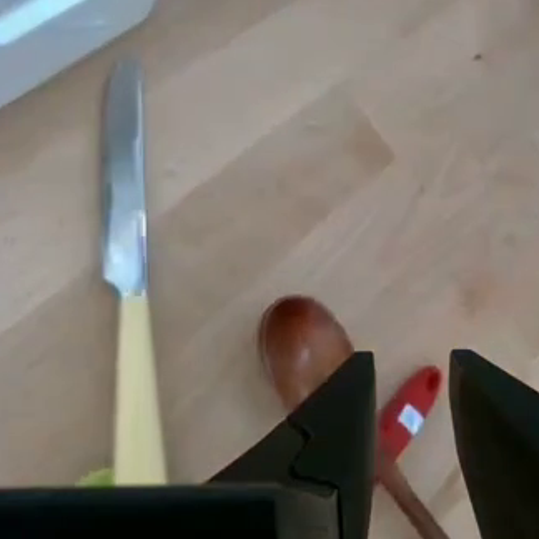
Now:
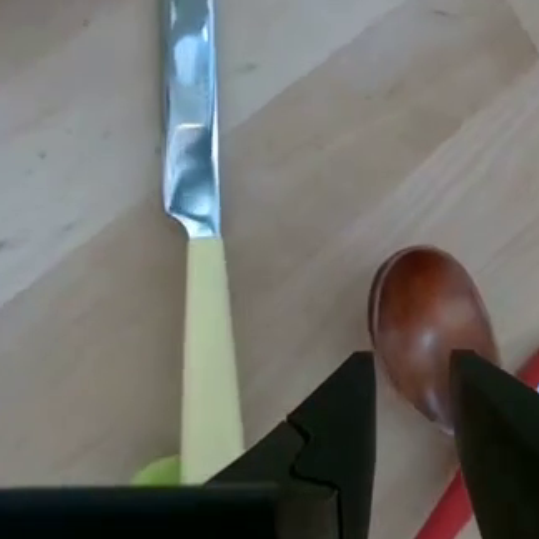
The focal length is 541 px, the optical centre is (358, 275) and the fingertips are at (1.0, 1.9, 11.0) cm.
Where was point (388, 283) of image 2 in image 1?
[270, 325]
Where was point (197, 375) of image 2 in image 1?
[128, 404]
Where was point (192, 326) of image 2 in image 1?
[122, 363]
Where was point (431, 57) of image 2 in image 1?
[309, 159]
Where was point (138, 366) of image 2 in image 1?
[80, 400]
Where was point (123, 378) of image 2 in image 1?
[67, 409]
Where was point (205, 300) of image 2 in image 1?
[134, 345]
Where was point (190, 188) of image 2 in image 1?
[123, 261]
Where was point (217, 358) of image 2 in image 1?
[143, 391]
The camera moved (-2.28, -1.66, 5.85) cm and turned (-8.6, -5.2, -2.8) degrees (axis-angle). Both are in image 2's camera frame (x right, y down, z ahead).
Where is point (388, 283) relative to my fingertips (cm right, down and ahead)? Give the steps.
Match in image 1: (270, 325)
Lens distortion: small
With the camera's turn undone = (270, 325) rotated by (8.6, 5.2, 2.8) degrees = (320, 240)
Parallax in x = 320 − 388 = -68 px
Pixels from centre = 320 − 358 = -38 px
Depth = (focal length × move right − pixels from centre × move ahead) / parallax = (541 × (-2.28) − (-38) × 5.85) / (-68) = (-1233.48 − (-222.3)) / (-68) = -1011.18 / (-68) = 14.9 cm
Right of the camera = (x − centre x) × depth / focal length = (388 − 358) × 14.9 / 541 = 0.8 cm
Down from the camera = (y − centre y) × depth / focal length = (283 − 275) × 14.9 / 541 = 0.2 cm
From the fingertips = (right, down, depth) − fingertips = (0.8, 0.2, 14.9) − (1.0, 1.9, 11.0) = (-0.2, -1.7, 3.9) cm
Would closing now pinch that exact spot? no
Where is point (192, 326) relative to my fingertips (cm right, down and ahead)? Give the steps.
Match in image 1: (122, 363)
Lens distortion: small
With the camera's turn undone = (122, 363) rotated by (8.6, 5.2, 2.8) degrees = (179, 270)
Parallax in y = 270 − 326 = -56 px
Pixels from centre = 270 − 275 = -5 px
Depth = (focal length × move down − pixels from centre × move ahead) / parallax = (541 × (-1.66) − (-5) × 5.85) / (-56) = (-898.06 − (-29.25)) / (-56) = -868.81 / (-56) = 15.5 cm
Right of the camera = (x − centre x) × depth / focal length = (192 − 358) × 15.5 / 541 = -4.8 cm
Down from the camera = (y − centre y) × depth / focal length = (326 − 275) × 15.5 / 541 = 1.5 cm
From the fingertips = (right, down, depth) − fingertips = (-4.8, 1.5, 15.5) − (1.0, 1.9, 11.0) = (-5.8, -0.4, 4.5) cm
Would closing now pinch that exact spot? no
